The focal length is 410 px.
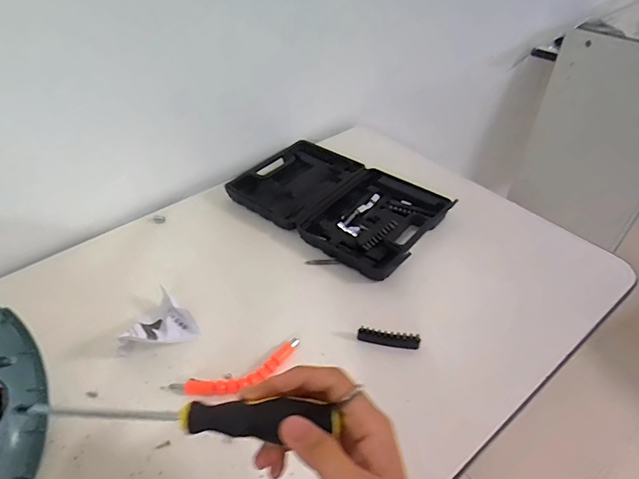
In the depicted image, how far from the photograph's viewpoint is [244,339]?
52.4cm

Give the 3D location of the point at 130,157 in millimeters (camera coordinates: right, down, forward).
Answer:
(-521, -225, 1128)

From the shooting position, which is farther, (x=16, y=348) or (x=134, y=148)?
(x=134, y=148)

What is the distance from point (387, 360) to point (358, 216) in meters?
0.244

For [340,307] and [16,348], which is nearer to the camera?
[16,348]

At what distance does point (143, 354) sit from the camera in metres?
0.514

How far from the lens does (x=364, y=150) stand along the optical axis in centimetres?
90.1

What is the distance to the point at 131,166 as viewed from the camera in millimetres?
1144

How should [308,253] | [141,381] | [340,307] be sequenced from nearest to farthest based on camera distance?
[141,381]
[340,307]
[308,253]

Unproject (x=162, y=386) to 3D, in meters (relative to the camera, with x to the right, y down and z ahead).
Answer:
(-0.183, 0.172, 0.480)

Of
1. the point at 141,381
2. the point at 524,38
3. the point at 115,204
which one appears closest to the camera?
the point at 141,381

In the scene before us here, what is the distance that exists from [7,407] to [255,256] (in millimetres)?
341

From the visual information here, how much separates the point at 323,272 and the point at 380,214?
143 mm

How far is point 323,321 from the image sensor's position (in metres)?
0.544

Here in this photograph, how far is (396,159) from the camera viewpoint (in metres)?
0.829

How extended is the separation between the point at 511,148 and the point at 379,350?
1.154 metres

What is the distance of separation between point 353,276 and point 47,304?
413 millimetres

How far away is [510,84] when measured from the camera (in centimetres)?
119.4

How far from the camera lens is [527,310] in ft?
2.402

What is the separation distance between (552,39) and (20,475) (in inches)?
52.07

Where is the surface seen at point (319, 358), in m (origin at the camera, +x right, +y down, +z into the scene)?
(0.000, 0.146, 0.504)

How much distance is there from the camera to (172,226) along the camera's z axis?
0.679m
